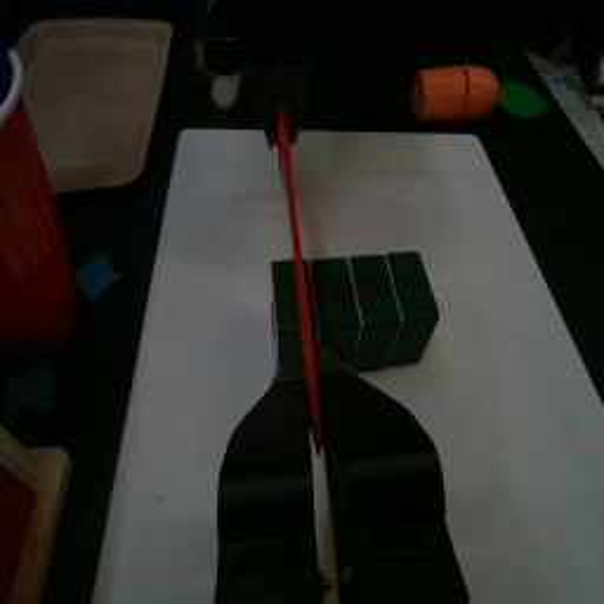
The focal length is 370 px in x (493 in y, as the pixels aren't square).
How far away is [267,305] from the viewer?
0.771 feet

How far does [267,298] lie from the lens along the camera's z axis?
23.8cm

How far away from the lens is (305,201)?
11.52 inches
